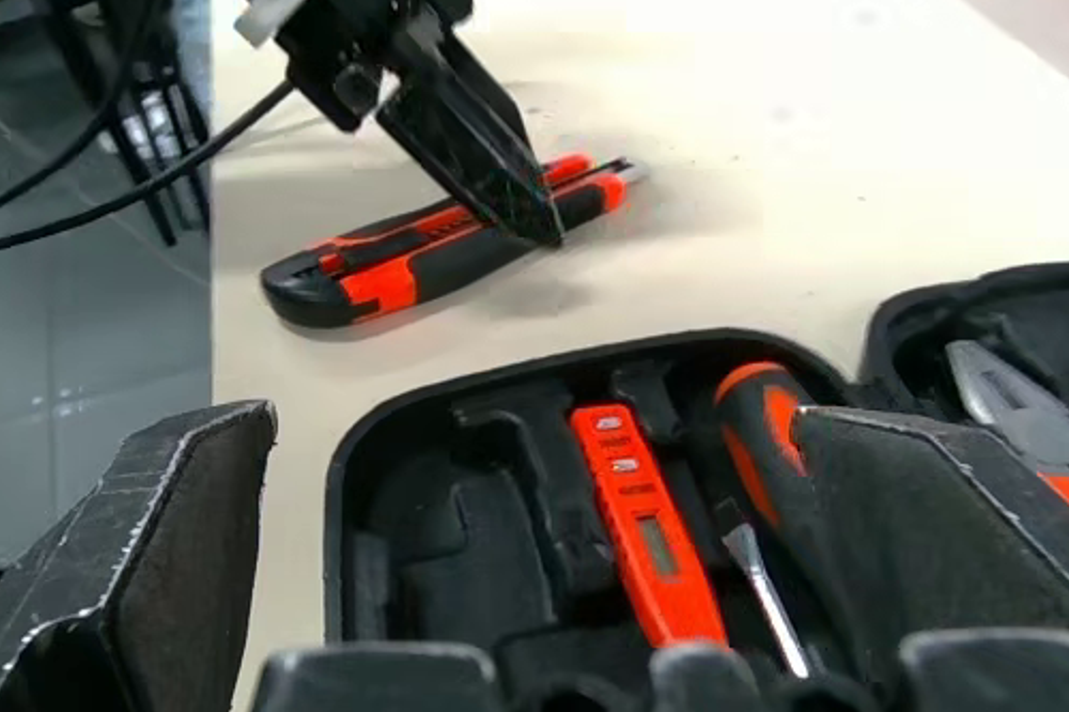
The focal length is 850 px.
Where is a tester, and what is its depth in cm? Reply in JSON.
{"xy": [640, 539], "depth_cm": 20.1}
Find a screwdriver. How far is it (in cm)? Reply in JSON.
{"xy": [766, 589], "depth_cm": 19.6}
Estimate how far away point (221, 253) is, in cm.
31.6
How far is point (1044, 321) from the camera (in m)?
0.240
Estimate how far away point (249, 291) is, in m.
0.300
